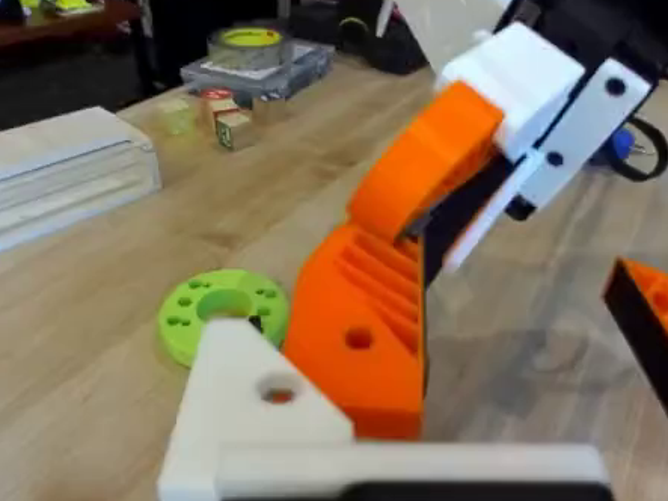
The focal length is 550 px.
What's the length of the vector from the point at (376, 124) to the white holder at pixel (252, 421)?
60.9 centimetres
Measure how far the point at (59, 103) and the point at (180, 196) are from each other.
269.1 centimetres
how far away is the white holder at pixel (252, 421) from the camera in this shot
10.4 centimetres
